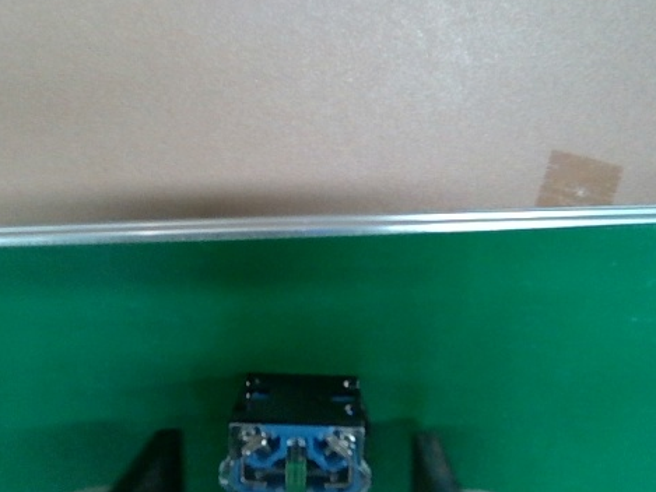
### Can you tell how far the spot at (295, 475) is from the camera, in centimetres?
It's about 12.7 cm away.

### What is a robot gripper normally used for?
Grasping and holding objects.

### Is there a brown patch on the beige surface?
Yes, on the right.

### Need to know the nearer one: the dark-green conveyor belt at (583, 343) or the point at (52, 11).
The dark-green conveyor belt at (583, 343).

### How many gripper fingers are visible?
Two gripper fingers are visible.

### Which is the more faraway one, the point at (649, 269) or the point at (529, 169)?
Probably the point at (529, 169).

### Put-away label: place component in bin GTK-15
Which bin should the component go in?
The component should go in bin GTK-15.

